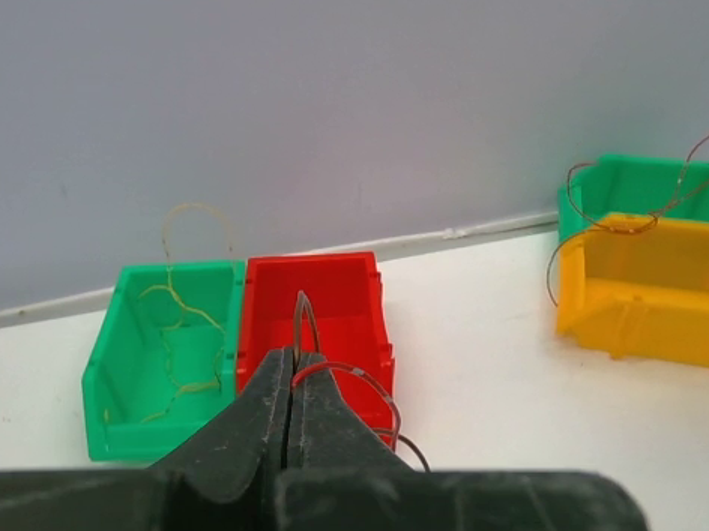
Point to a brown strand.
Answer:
[302,302]

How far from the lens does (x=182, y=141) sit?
0.576 m

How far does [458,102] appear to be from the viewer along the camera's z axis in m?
0.622

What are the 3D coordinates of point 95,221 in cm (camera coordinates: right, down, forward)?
(-27.3, -4.7, 60.5)

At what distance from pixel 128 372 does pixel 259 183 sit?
0.238 metres

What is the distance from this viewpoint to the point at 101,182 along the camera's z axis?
58.1 centimetres

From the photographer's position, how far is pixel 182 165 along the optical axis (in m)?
0.592

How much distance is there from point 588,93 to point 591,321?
10.52 inches

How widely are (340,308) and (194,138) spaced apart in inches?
8.66

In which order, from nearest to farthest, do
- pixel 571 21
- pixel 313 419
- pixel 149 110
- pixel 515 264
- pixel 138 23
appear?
pixel 313 419 → pixel 138 23 → pixel 149 110 → pixel 571 21 → pixel 515 264

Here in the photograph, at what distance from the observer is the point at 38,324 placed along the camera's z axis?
60.6 centimetres

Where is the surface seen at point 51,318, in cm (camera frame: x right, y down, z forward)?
(-33.6, 5.9, 62.8)

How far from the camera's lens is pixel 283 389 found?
0.365 feet

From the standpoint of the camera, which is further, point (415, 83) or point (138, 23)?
point (415, 83)

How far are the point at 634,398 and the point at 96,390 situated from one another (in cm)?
45.0

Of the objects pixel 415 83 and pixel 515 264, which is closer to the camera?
pixel 415 83

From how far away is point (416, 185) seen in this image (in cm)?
67.4

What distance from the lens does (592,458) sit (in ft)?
1.532

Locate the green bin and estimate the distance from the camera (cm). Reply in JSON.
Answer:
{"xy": [107, 380], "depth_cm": 46.7}
